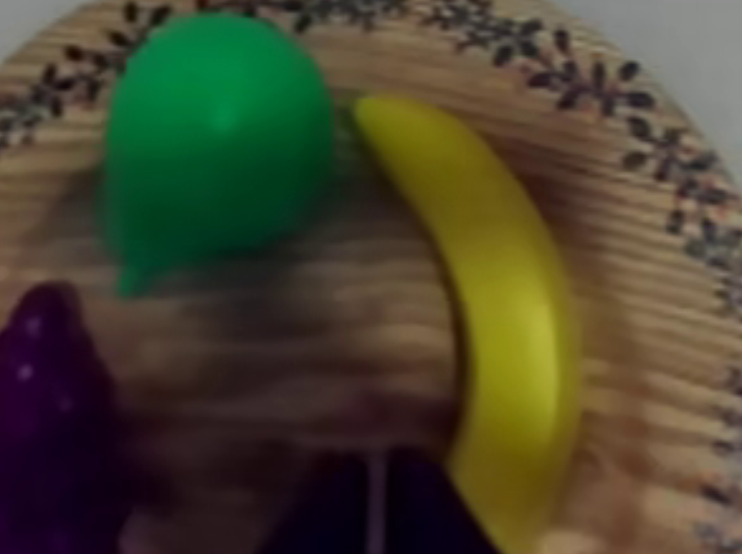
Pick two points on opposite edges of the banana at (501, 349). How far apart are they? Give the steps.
Physical size ≈ 12.6 cm
Edges: (437, 109), (549, 526)
Size in pixels = √((549 − 437)² + (526 − 109)²) = 432 px
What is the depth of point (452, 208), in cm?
26.5
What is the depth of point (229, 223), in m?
0.259
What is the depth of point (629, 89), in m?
0.288
